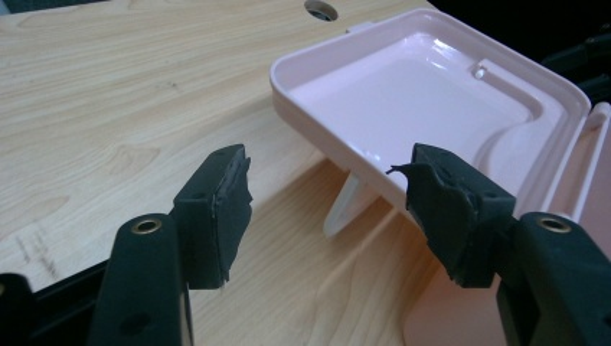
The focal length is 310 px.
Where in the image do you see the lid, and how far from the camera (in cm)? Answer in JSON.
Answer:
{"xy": [433, 101], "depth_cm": 24.1}

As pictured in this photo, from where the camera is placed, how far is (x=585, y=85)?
0.31 meters

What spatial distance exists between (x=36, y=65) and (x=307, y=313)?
0.28 meters

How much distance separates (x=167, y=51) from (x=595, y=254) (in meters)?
0.33

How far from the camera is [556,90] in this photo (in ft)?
0.81

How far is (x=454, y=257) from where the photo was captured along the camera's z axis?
8.0cm

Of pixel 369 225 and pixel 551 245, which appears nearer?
pixel 551 245

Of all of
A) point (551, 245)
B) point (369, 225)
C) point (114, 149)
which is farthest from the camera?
point (369, 225)

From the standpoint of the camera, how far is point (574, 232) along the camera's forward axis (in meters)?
0.07

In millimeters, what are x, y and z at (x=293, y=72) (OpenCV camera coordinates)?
(-8, -62, 194)

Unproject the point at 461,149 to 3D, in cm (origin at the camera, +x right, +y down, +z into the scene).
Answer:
(10.8, -1.7, 21.6)

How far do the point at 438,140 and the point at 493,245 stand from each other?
0.15 meters

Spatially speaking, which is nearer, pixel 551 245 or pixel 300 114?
pixel 551 245

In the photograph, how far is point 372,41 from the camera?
0.801 ft

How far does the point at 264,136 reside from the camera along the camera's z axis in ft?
0.92

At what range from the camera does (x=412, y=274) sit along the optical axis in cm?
25.3

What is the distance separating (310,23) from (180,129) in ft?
0.78

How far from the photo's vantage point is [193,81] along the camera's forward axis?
0.948 ft
